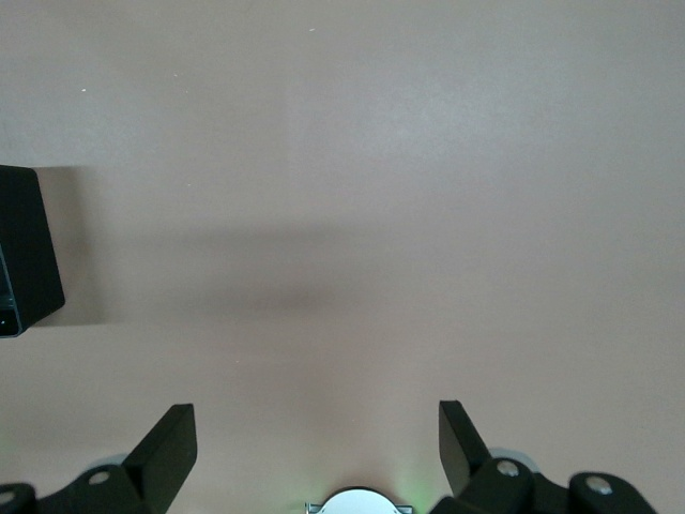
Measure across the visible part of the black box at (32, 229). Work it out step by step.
Real size: about 22.8 cm
Endpoints: (32, 169), (32, 323)
Apparent size = 323 - 169 = 154 px
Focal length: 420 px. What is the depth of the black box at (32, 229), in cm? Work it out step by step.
Depth = focal length * real size / apparent size = 420 * 22.8 / 154 = 62.2 cm
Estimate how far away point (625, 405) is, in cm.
66.3
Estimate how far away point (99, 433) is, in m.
0.73
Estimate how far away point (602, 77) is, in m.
0.56
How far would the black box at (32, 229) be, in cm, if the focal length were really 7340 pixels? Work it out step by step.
Depth = focal length * real size / apparent size = 7340 * 22.8 / 154 = 1086.7 cm
